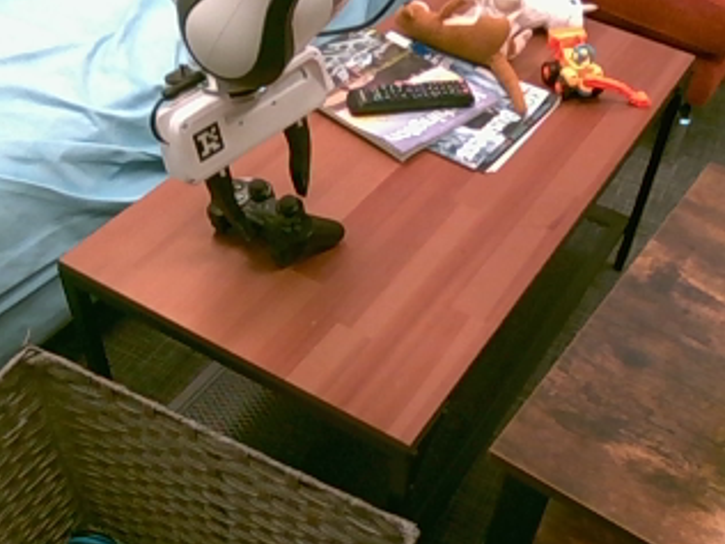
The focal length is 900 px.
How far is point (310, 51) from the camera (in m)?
0.911
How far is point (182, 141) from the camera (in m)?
0.849
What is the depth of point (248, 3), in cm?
68.0
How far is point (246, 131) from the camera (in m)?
0.902
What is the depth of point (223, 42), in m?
0.701
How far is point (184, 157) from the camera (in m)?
0.859
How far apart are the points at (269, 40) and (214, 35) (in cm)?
4.4
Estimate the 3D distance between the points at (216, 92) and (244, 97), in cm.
2.7
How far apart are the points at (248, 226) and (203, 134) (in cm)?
13.0
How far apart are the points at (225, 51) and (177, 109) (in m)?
0.158
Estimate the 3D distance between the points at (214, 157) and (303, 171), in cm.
13.4
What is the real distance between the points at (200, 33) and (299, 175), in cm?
30.8
